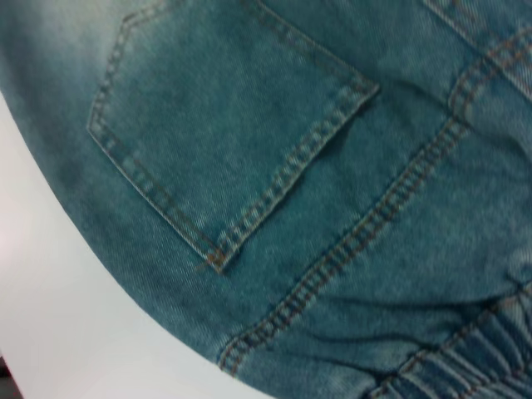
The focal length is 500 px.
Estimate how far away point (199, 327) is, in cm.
24.2
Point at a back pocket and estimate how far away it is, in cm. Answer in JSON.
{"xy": [233, 141], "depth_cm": 25.7}
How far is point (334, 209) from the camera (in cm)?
23.5
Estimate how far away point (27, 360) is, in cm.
26.5
